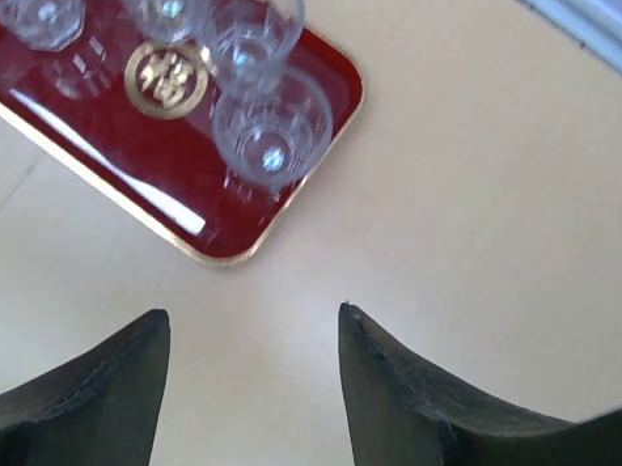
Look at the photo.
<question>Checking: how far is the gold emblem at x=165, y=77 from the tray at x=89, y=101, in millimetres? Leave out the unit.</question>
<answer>52</answer>
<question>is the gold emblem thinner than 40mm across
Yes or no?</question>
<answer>No.</answer>
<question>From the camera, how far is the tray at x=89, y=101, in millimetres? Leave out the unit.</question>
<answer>340</answer>
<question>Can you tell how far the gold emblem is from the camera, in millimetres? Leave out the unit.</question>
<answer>343</answer>
